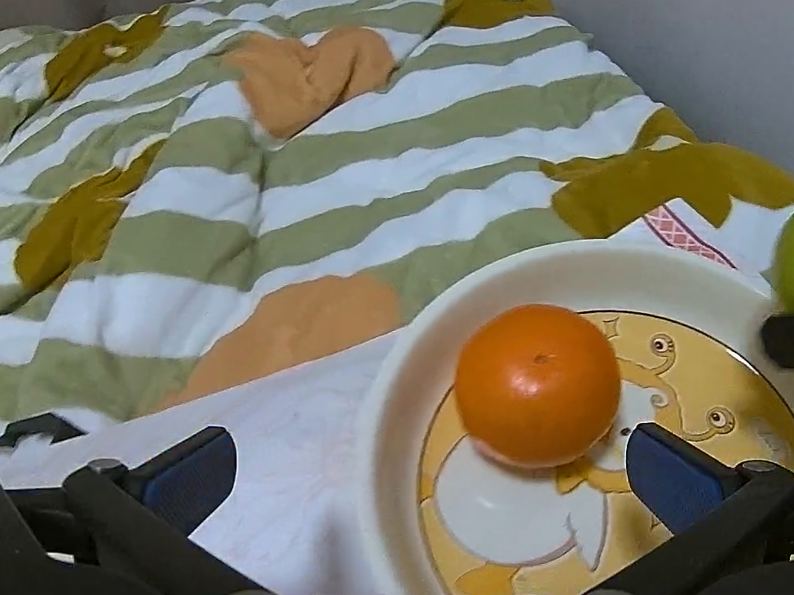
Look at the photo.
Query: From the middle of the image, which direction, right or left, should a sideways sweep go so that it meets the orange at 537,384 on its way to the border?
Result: Right
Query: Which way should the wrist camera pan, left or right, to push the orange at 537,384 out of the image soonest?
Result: Left
